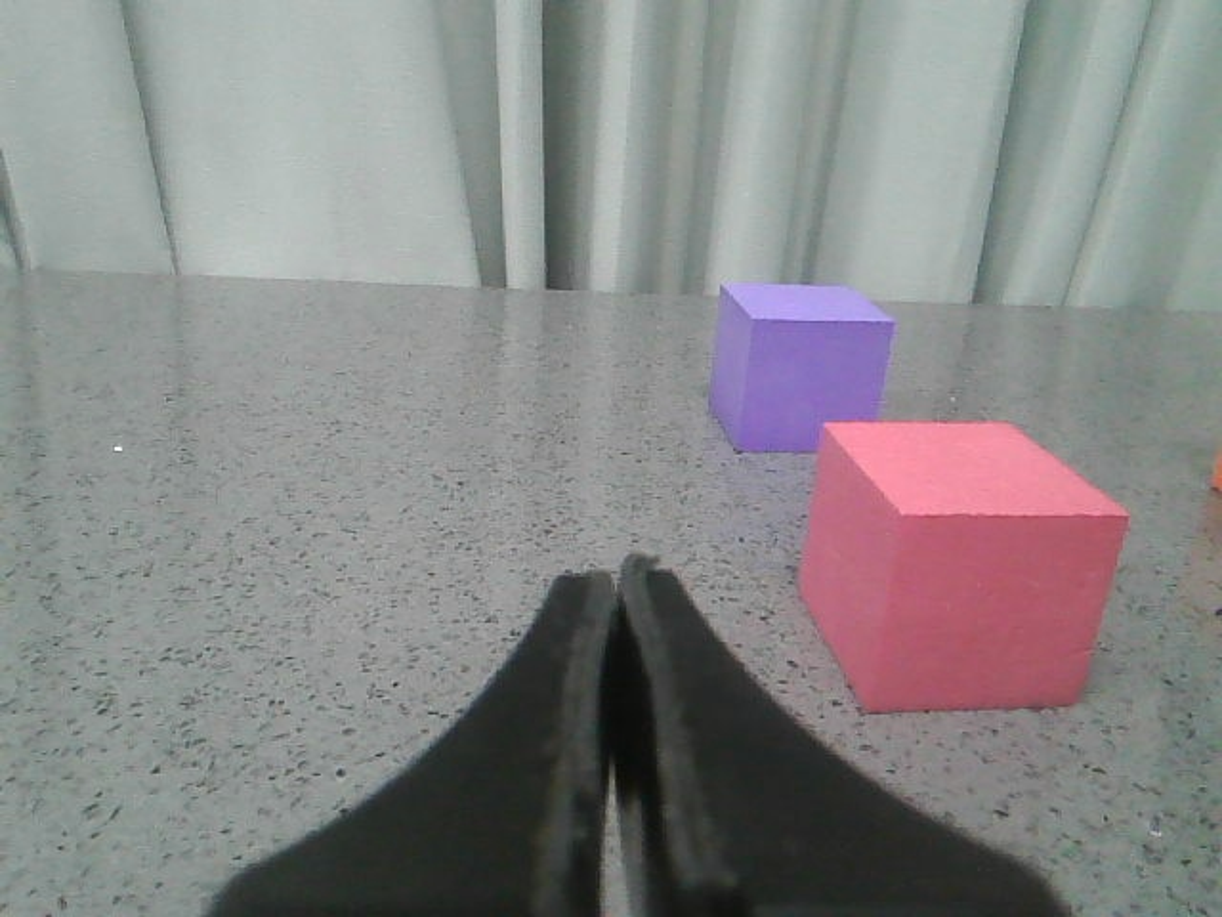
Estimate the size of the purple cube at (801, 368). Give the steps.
True size ≈ 8.1 cm
Endpoints: (712, 364), (885, 373)
Size in the image = √((885 − 712)² + (373 − 364)²) = 173 px
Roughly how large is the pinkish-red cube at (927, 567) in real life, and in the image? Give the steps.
True size ≈ 8.5 cm
Endpoints: (802, 567), (1114, 567)
Size in the image = 1114 − 802 = 312 px
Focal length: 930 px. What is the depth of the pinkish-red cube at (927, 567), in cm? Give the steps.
Depth = focal length × true size / size in the image = 930 × 8.5 / 312 = 25.3 cm
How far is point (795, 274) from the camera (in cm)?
69.4
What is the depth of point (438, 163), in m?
0.62
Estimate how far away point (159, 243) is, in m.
0.62
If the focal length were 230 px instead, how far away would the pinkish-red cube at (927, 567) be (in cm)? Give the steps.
Depth = focal length × true size / size in the image = 230 × 8.5 / 312 = 6.3 cm
